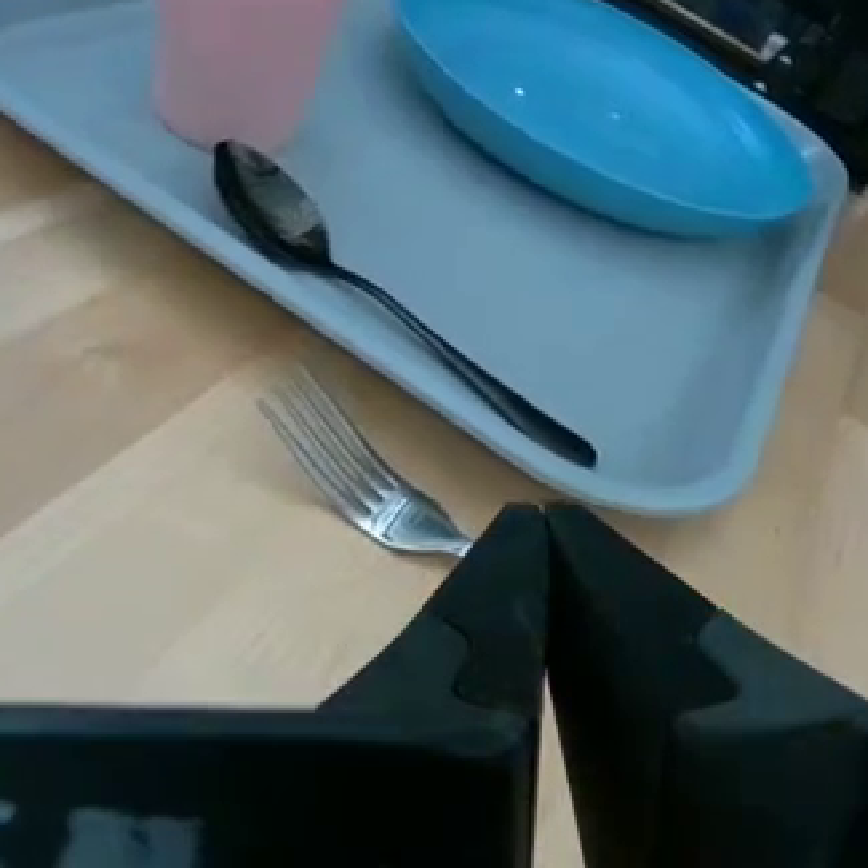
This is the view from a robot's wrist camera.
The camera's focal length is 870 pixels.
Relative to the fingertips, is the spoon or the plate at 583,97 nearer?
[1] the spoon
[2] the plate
[1] the spoon
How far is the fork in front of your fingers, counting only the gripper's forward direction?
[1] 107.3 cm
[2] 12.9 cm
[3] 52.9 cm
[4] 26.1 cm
[2] 12.9 cm
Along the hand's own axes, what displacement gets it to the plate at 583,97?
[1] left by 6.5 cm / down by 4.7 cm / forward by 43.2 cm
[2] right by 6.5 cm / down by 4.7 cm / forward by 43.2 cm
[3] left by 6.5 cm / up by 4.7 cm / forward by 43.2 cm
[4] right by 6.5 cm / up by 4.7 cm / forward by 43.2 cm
[4] right by 6.5 cm / up by 4.7 cm / forward by 43.2 cm
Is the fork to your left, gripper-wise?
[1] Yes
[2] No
[1] Yes
